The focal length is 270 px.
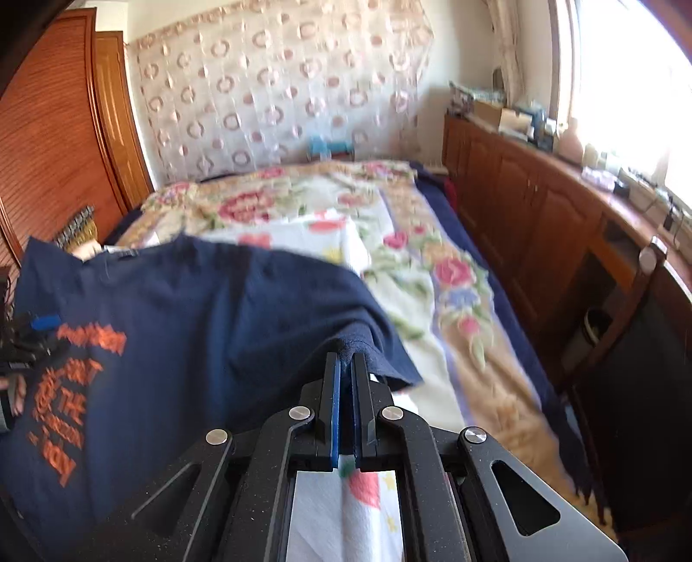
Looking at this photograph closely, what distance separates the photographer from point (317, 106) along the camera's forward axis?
5.152 ft

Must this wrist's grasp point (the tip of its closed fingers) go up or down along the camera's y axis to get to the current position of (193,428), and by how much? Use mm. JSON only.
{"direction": "down", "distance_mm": 60}

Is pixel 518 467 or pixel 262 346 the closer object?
pixel 518 467

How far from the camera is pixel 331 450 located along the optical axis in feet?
0.213

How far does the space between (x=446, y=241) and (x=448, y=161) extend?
1388 mm

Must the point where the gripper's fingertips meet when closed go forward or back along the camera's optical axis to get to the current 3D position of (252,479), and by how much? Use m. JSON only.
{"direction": "back", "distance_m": 0.080}

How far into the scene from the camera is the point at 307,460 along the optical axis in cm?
6.3

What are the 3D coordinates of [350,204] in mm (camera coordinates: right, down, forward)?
(17, -327, 922)

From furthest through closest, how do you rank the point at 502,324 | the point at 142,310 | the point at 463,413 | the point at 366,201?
1. the point at 366,201
2. the point at 502,324
3. the point at 463,413
4. the point at 142,310

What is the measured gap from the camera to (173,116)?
142.0 centimetres

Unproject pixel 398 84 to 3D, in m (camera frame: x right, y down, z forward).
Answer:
(0.367, -1.489, 1.450)

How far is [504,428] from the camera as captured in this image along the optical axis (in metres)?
0.368

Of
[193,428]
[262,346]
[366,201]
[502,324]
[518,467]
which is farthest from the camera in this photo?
[366,201]

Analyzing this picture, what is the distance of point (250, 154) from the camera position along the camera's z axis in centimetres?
176.4

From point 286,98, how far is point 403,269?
1.678 m

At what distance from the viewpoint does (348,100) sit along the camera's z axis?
154.9 cm

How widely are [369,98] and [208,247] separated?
1.843 meters

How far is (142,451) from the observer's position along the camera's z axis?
0.139 metres

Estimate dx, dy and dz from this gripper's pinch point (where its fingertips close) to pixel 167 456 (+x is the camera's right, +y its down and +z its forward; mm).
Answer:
(-133, 81, 12)

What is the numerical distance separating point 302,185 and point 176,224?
21.88 inches

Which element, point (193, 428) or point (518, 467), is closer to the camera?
point (518, 467)

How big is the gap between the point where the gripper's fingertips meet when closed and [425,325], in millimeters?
417

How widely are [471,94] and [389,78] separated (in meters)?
0.582

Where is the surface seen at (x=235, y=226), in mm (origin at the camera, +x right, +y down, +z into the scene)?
(-377, -242, 854)

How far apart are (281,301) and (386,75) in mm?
1960

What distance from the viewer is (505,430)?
0.366m

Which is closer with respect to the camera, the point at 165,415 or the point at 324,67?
the point at 165,415
